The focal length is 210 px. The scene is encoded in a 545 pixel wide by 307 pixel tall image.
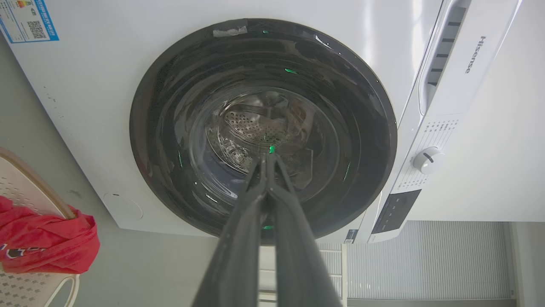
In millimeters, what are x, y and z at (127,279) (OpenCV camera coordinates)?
(-489, 451, 686)

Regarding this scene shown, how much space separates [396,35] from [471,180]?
46.2 centimetres

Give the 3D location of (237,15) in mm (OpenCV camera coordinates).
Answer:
(-48, -187, 295)

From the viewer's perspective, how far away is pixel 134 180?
51.1 cm

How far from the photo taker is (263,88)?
1.193 feet

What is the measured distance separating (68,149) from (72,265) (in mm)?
281

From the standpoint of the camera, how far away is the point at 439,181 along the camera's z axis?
0.512 m

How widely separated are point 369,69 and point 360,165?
0.181 m

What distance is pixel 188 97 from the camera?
361 millimetres

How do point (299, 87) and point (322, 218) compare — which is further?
point (322, 218)

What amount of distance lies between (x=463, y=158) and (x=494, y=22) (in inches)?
11.78

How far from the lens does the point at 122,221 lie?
61.7cm

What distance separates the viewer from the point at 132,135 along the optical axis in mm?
386

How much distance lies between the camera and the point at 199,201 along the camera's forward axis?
48.3cm

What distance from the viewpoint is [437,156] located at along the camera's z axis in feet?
1.363

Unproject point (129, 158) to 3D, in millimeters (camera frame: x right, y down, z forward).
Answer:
(-326, 27, 473)

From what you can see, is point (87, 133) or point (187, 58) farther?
point (87, 133)

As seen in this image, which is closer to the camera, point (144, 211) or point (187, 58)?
point (187, 58)

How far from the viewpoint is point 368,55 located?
1.035 feet

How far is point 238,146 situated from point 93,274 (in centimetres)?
56.0

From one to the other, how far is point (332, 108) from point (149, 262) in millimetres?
899
